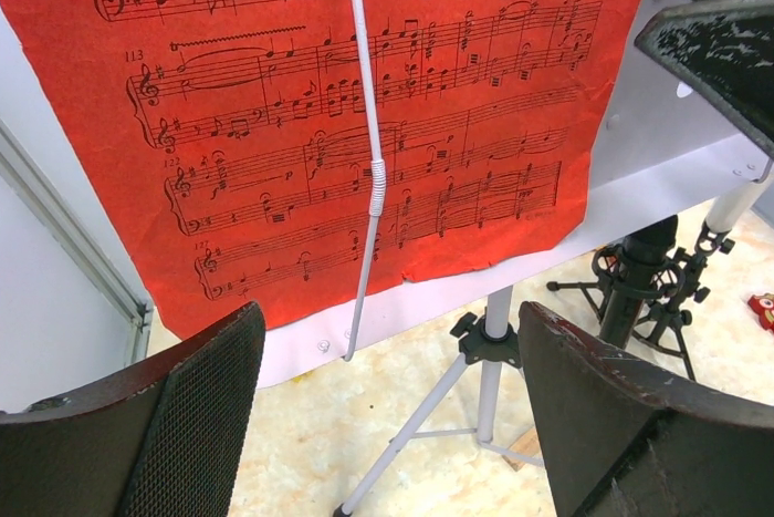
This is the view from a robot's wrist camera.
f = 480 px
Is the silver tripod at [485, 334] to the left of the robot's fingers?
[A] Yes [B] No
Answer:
[B]
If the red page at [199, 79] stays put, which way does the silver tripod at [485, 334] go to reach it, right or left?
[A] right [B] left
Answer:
[B]
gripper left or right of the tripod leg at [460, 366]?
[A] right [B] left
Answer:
[B]
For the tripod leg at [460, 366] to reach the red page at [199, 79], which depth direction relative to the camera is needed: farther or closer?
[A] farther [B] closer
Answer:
[B]
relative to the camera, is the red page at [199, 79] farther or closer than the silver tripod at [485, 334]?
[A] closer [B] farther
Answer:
[A]
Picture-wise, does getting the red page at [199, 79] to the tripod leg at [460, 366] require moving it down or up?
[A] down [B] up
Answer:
[A]
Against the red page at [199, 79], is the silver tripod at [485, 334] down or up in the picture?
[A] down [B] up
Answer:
[A]
